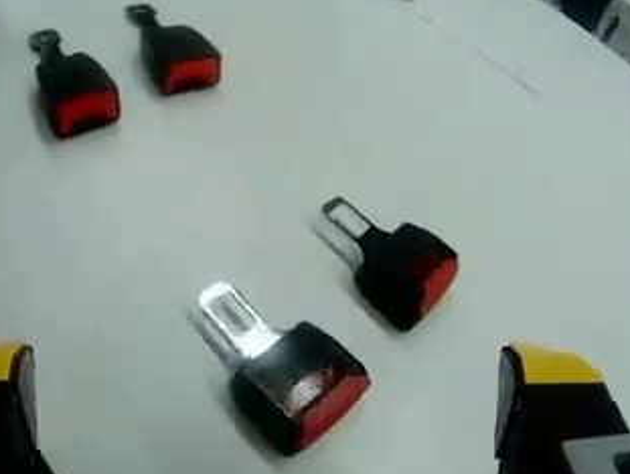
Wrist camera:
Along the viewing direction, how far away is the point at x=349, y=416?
That's 20.3 cm.

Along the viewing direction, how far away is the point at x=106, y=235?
That's 21.9 cm.

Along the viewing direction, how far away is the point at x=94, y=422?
That's 16.0 cm.

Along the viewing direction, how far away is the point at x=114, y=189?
That's 24.0 cm.

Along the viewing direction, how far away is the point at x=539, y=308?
That's 29.0 cm.

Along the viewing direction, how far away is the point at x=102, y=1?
That's 36.4 cm.

